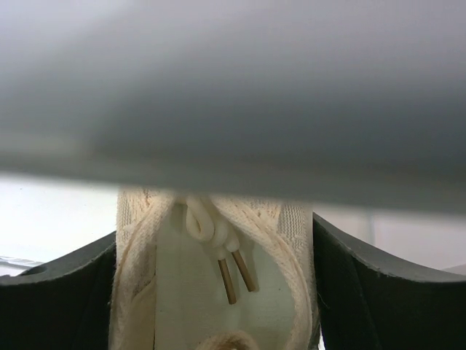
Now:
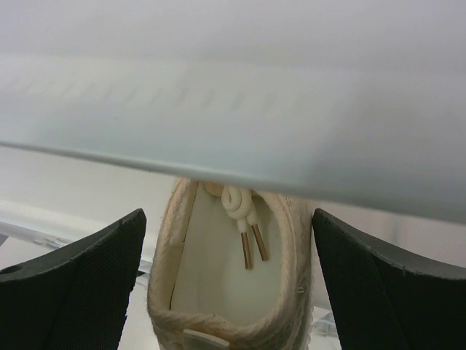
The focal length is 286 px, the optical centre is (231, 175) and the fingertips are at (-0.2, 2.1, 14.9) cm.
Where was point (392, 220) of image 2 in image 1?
[366, 220]
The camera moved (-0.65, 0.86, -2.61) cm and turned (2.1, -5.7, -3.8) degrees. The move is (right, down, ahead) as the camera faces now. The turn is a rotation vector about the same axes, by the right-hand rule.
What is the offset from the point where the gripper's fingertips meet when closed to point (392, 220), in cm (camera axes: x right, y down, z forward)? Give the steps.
Same point in image 1: (366, 220)
Lens distortion: small
Without the rotation = (366, 220) rotated by (-2.1, 5.7, 3.8) degrees = (400, 244)
Parallax in y = 244 - 220 = 24 px
Pixels from centre = 244 - 175 = 69 px
Depth = (focal length * move down - pixels from centre * move ahead) / parallax = (286 * 0.86 - 69 * (-2.61)) / 24 = (245.96 - (-180.09)) / 24 = 426.05 / 24 = 17.8 cm
Right of the camera ~ 10.2 cm
Down from the camera ~ 2.8 cm
From the fingertips = (right, down, depth) - fingertips = (10.2, 2.8, 17.8) - (-0.2, 2.1, 14.9) = (10.4, 0.7, 2.9) cm
Between the fingers? no
